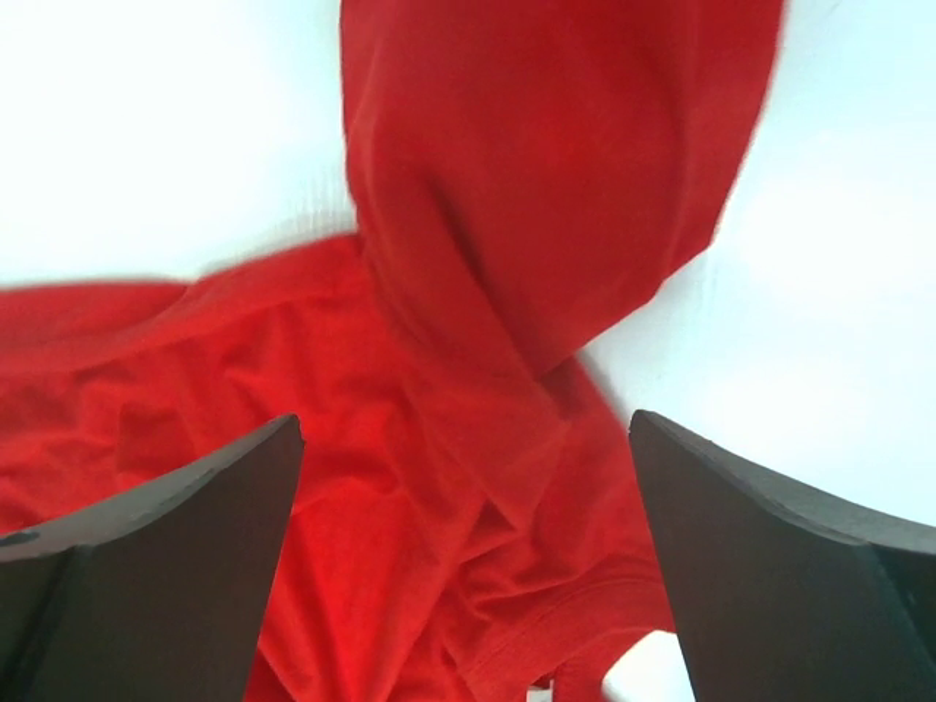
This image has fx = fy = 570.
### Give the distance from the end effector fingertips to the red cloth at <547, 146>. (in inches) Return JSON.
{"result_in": 3.8}

